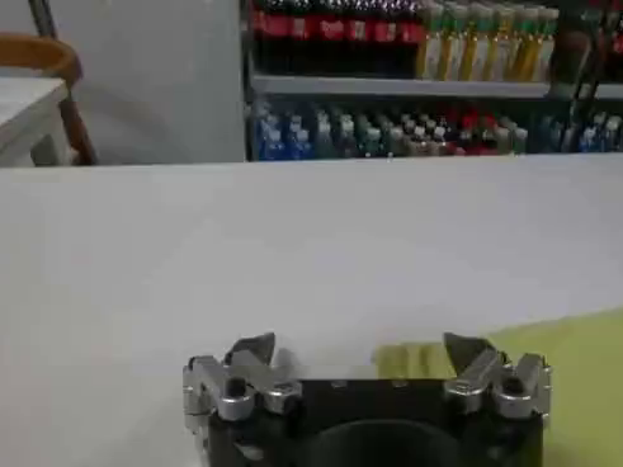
the spot at <161, 367> observed depth:
9 in
the spot at <177, 320> distance from viewpoint:
10 in
the spot at <486, 259> depth value:
12 in
the spot at <46, 112> depth:
26 in
